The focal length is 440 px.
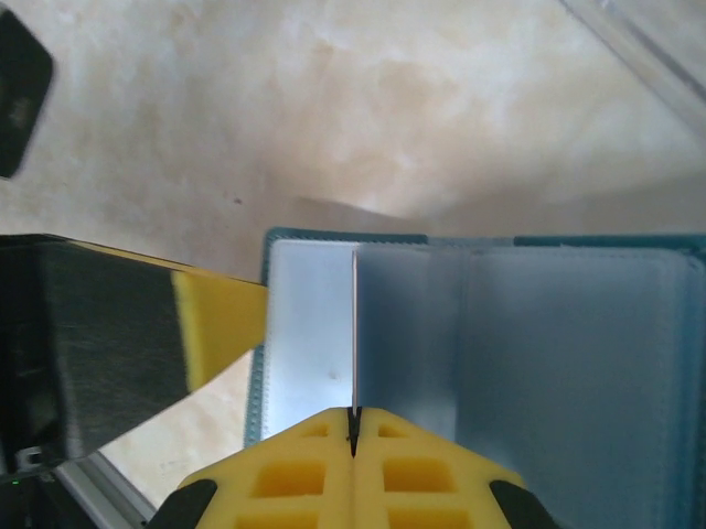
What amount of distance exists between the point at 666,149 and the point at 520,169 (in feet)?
0.115

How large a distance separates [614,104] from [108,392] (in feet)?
0.504

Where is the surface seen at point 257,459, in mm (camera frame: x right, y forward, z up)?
(-16, 70, -31)

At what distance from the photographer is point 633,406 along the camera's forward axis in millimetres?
93

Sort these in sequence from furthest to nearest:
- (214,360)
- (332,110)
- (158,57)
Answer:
(158,57) → (332,110) → (214,360)

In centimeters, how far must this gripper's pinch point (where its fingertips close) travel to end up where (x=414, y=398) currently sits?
3.2

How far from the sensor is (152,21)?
0.239 meters

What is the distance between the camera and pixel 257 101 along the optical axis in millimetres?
190

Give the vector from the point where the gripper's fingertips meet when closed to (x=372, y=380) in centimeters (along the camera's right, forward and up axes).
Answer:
(0.5, 3.6, 0.2)

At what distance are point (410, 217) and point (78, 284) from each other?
9.9cm

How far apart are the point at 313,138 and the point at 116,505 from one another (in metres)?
0.253

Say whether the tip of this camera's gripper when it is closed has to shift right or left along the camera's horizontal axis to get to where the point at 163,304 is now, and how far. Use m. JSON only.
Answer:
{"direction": "left", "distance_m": 0.053}

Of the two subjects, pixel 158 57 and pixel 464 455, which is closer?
pixel 464 455

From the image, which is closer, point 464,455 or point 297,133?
point 464,455

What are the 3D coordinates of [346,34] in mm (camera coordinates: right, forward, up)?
(-2, 162, 88)

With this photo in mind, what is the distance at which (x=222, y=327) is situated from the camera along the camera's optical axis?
0.131 m

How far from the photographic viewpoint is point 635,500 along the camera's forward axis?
0.094 metres

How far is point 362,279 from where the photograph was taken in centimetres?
13.5

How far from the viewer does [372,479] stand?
0.210ft

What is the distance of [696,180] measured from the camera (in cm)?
10.2

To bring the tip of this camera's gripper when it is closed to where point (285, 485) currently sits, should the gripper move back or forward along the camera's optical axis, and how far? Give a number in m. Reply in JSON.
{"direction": "back", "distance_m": 0.021}

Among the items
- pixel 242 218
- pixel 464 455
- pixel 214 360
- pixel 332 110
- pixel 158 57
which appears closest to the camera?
pixel 464 455

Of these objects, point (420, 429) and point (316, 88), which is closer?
point (420, 429)

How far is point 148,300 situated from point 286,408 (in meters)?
0.058

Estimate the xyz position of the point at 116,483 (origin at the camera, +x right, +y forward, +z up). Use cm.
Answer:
(-14.6, 26.4, -13.2)

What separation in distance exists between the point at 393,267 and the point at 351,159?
2.05 inches

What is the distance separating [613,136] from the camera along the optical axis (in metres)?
0.112
